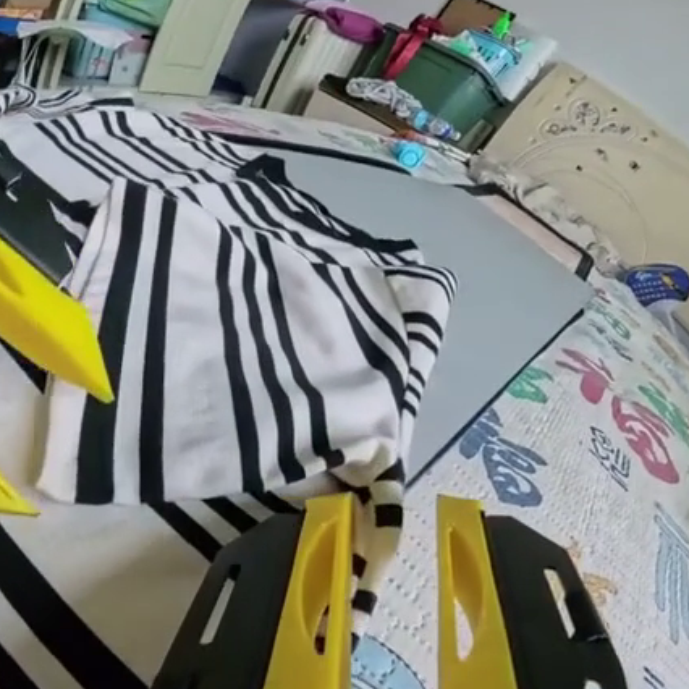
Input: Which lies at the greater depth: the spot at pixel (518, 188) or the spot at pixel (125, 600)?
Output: the spot at pixel (518, 188)
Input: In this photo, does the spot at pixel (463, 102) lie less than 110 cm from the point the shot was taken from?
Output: no
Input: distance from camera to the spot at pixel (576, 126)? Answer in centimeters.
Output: roughly 163.2 cm
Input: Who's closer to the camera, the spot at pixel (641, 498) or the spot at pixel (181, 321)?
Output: the spot at pixel (181, 321)
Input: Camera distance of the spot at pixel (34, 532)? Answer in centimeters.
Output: roughly 12.1 cm
